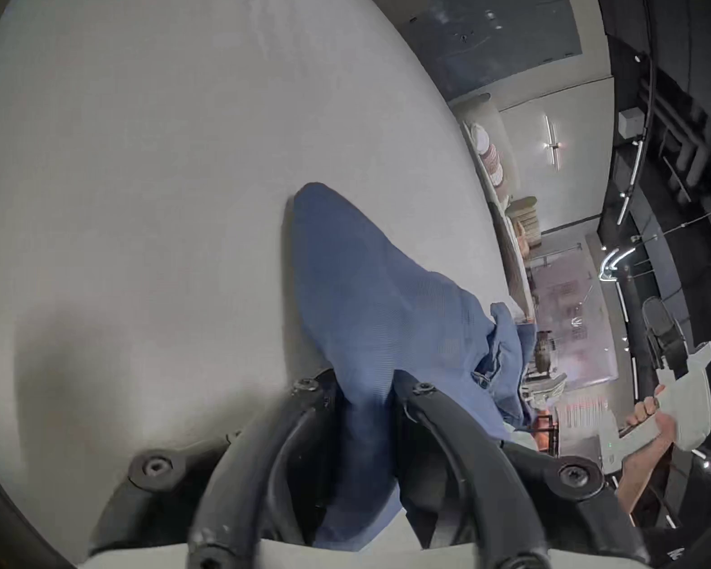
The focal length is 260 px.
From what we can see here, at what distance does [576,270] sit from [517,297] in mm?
5117

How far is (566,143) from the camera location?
2.499 metres

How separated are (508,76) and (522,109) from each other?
53.8 centimetres

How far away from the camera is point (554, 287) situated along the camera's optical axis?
18.190 feet

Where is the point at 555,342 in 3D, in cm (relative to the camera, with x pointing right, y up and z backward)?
(530.8, -168.4, -540.2)

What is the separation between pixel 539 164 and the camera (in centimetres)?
298.7

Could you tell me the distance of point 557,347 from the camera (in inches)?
208.55

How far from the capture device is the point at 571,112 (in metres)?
2.008

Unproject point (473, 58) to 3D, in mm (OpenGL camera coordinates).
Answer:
(1217, 2378, -1787)

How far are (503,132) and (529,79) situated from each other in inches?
31.55

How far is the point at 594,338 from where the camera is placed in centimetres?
426.5

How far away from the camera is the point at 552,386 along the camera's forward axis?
2.053 meters

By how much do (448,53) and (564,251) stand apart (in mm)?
6057

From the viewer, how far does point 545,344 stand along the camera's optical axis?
5.659 metres

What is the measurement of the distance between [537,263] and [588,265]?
1.592 meters

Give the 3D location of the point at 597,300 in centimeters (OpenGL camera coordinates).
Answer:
(575.8, -52.3, -427.5)

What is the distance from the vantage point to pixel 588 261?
459.2cm

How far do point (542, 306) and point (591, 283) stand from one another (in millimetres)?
1622
